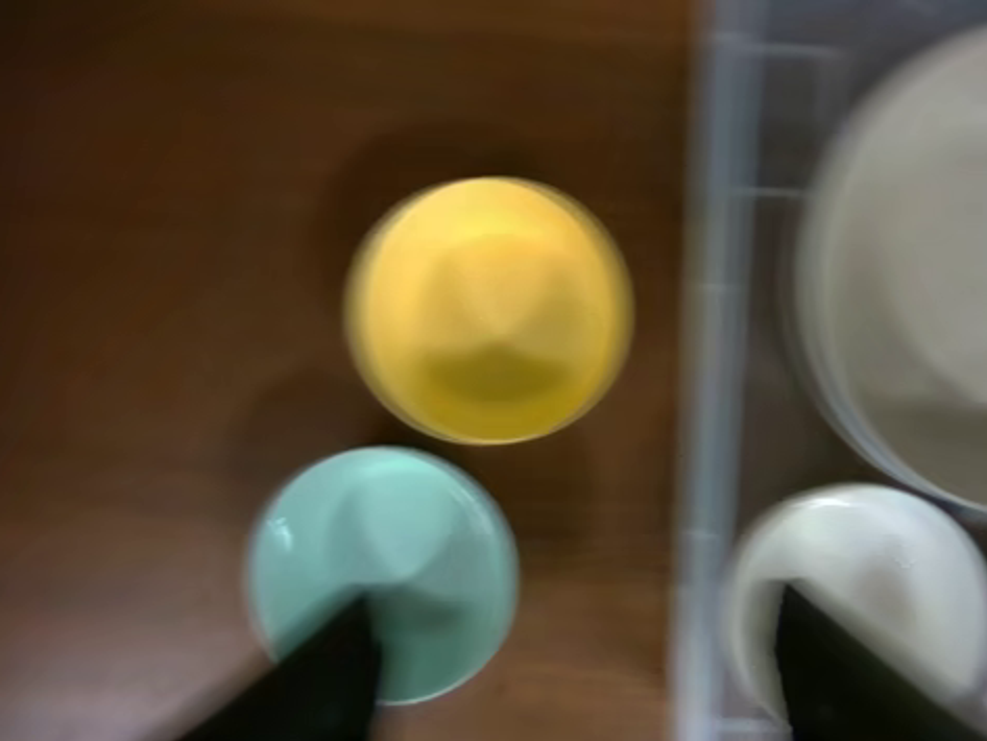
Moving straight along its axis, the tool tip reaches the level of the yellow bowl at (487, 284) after 26 cm.
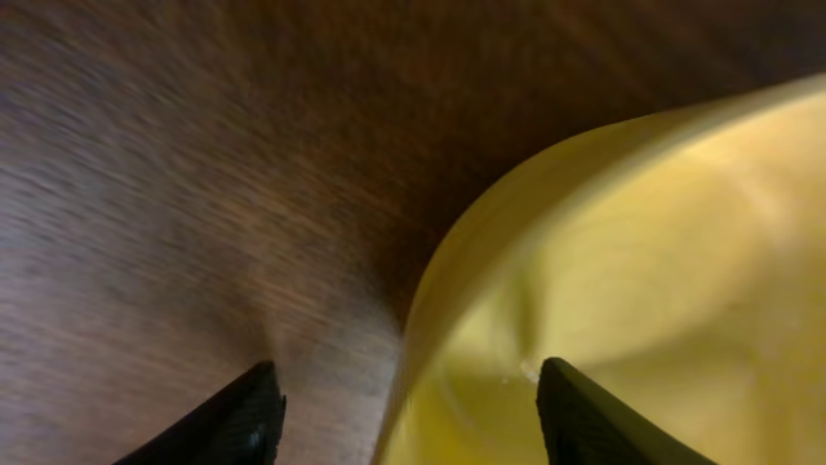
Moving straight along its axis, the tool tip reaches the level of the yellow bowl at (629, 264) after 2 cm.
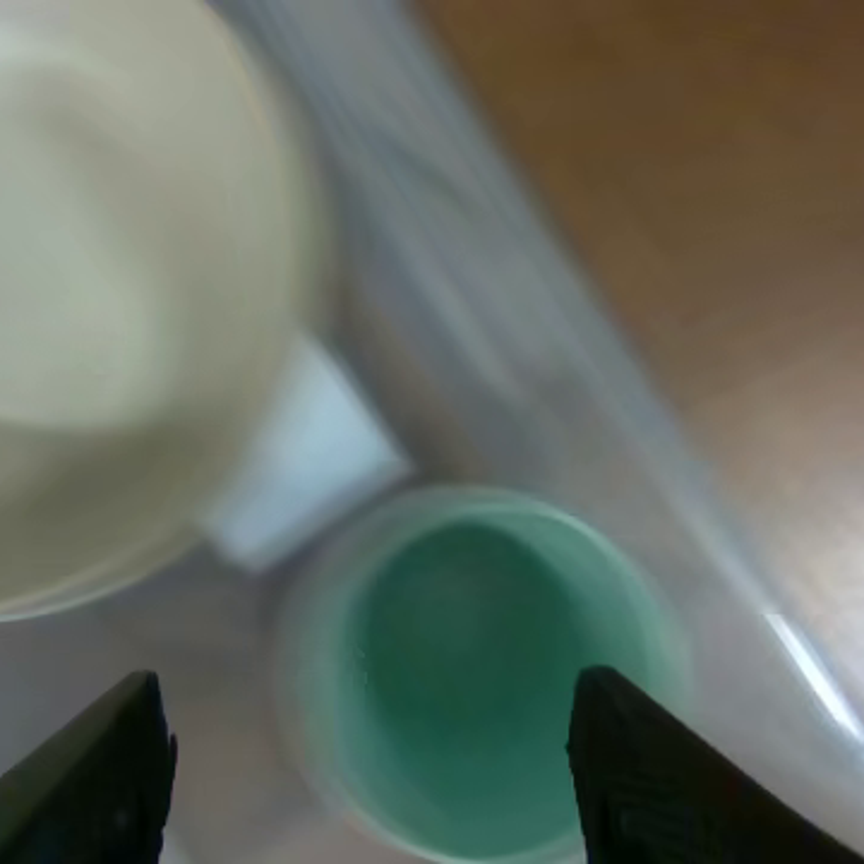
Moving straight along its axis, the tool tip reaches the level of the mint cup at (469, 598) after 16 cm.
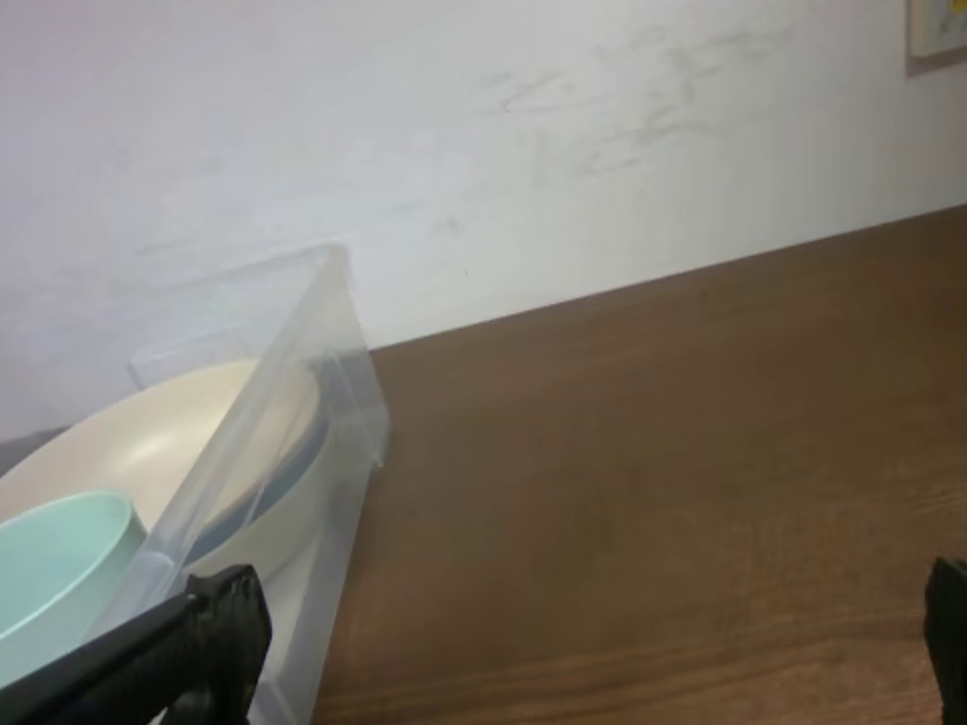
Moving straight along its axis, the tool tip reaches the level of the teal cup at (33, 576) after 11 cm.
